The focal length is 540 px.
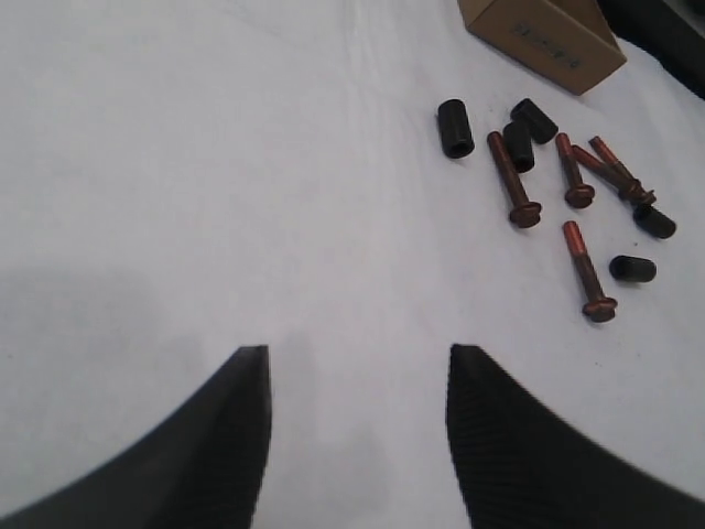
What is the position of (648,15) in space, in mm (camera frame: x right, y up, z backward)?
(366, 279, -682)

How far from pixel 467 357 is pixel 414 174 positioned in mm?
202

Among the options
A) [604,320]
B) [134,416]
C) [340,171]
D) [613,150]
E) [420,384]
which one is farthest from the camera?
[613,150]

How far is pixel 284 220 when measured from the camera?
0.754 ft

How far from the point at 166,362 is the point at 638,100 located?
0.588 m

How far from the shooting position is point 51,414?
0.493 feet

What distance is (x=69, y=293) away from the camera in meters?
0.167

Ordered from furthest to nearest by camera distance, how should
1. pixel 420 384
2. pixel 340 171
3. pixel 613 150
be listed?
pixel 613 150 > pixel 340 171 > pixel 420 384

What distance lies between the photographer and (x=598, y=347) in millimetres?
325

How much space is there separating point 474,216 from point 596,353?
10.9 centimetres

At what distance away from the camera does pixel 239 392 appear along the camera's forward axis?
0.307ft

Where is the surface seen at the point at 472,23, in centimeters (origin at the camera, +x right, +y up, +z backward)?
(9.1, 16.6, -41.9)

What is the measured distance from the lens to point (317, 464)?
18.9 cm

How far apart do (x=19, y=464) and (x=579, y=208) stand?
14.24 inches

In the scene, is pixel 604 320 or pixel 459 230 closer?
pixel 459 230

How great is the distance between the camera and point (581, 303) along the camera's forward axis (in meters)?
0.337

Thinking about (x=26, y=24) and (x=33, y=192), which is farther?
(x=26, y=24)

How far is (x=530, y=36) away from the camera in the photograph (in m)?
0.432

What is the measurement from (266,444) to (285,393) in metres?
0.081

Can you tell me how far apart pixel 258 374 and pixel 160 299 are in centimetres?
9.3

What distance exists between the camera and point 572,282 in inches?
13.51

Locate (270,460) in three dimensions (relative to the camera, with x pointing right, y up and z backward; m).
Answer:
(-0.027, -0.072, -0.180)
